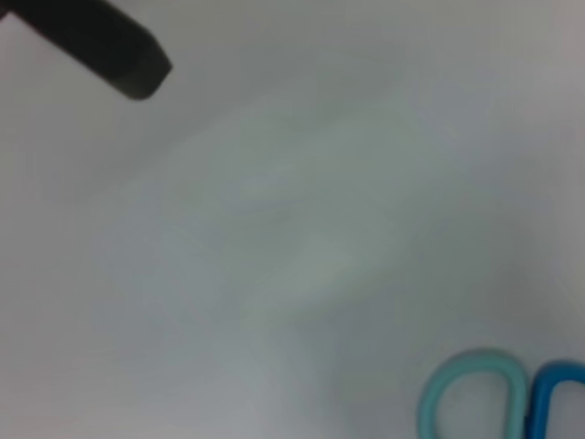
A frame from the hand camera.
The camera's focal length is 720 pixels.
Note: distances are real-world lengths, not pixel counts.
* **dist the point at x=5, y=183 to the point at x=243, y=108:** 73 mm
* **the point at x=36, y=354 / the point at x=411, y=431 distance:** 108 mm
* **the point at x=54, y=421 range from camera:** 209 mm
